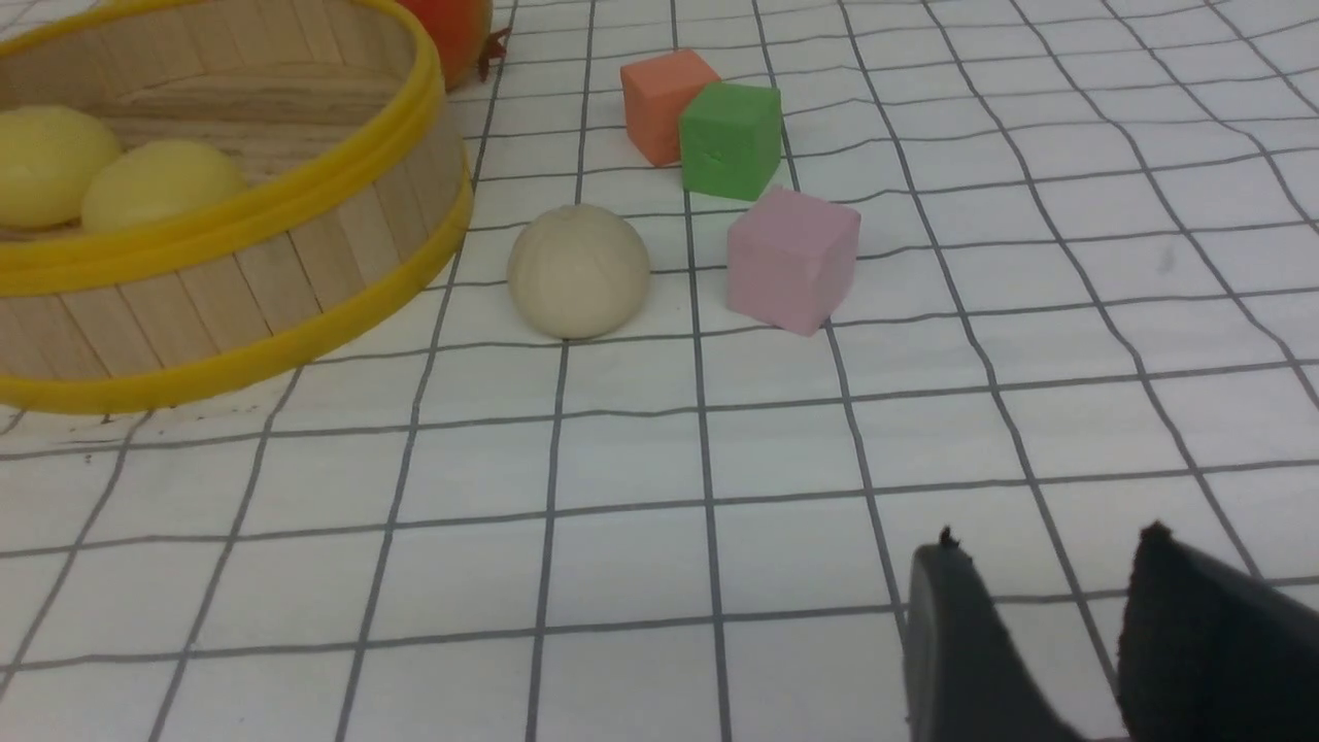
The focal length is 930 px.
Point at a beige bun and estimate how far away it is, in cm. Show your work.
Position in the image: (578, 271)
Opposite edges: (507, 272), (650, 272)
Apparent size = 650 − 507 = 143 px
Real size ≈ 5.1 cm
Distance from the camera = focal length × real size ÷ apparent size = 930 × 5.1 ÷ 143 = 33.2 cm
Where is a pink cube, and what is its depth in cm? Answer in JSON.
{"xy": [792, 261], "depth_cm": 30.5}
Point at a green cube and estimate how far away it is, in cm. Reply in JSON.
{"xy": [732, 139], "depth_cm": 37.3}
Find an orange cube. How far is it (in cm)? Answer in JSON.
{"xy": [664, 104], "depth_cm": 39.5}
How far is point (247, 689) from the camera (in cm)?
24.0
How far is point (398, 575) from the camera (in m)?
0.263
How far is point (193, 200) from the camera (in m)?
0.311
